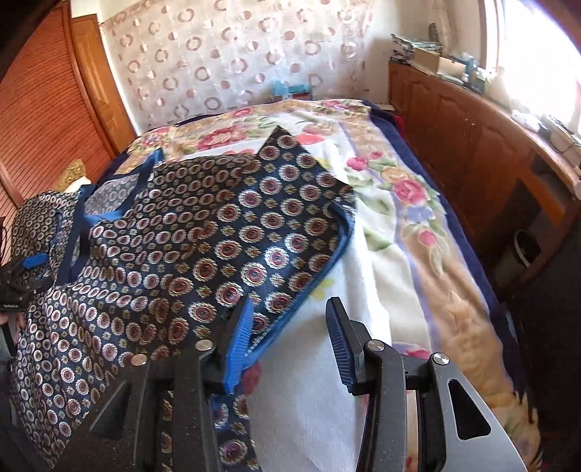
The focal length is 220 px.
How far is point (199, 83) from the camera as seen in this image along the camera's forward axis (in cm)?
139.4

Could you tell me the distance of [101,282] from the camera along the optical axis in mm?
164

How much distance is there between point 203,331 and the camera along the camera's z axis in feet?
0.410

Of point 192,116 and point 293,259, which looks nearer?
point 293,259

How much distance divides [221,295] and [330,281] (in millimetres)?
72

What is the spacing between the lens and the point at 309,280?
0.481 ft

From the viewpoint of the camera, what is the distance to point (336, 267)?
0.157 m

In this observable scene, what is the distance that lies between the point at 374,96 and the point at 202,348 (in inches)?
82.38

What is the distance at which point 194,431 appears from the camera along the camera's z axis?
4.0 centimetres

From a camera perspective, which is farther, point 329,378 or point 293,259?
point 293,259

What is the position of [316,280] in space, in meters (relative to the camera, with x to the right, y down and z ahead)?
(0.018, 0.022, 0.147)

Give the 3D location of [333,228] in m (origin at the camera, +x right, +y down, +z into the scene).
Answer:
(0.033, -0.013, 0.163)

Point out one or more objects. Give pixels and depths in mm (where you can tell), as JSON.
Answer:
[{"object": "wooden cabinet", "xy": [472, 145]}, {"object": "floral bedspread", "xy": [399, 225]}, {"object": "curtain", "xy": [236, 55], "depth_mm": 1252}, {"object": "reddish wooden wardrobe", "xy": [44, 109]}]

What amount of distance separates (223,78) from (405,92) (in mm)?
1377

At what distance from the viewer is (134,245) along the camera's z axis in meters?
0.186

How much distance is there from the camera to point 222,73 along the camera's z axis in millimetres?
1362

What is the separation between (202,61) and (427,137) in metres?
1.727

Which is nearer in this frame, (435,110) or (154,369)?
(154,369)
